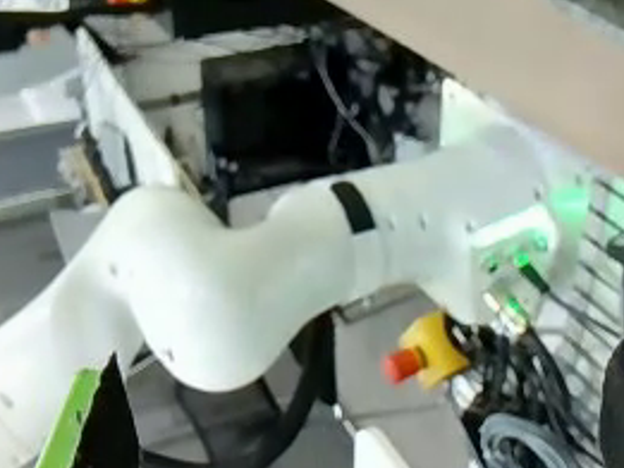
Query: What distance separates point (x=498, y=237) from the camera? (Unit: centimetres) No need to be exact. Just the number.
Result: 79
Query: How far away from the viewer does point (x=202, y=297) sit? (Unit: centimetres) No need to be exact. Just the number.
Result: 67
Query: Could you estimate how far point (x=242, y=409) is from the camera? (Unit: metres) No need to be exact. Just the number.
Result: 2.68
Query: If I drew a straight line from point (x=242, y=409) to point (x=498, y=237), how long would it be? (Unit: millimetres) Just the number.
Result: 2004
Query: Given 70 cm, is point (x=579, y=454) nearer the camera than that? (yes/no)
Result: no
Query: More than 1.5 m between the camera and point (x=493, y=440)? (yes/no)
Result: no
